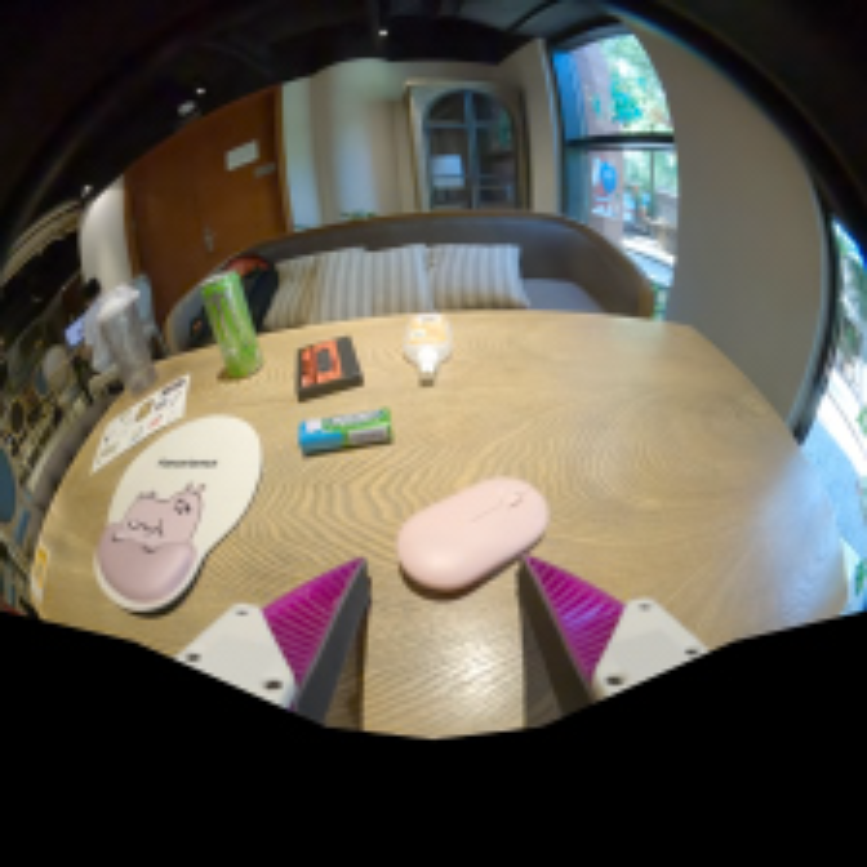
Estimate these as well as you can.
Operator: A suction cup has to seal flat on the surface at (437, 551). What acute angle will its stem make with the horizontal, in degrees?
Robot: About 85 degrees.
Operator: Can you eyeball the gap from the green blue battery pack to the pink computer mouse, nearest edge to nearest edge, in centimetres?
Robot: About 9.1 centimeters.
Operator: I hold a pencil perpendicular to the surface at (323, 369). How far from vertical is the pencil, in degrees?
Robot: About 1 degree.
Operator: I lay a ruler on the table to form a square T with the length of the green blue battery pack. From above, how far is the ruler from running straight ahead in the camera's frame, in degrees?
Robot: About 8 degrees.
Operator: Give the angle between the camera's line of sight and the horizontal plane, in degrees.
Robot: About 41 degrees.
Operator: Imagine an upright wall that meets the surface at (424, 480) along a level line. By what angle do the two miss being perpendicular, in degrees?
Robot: About 0 degrees.
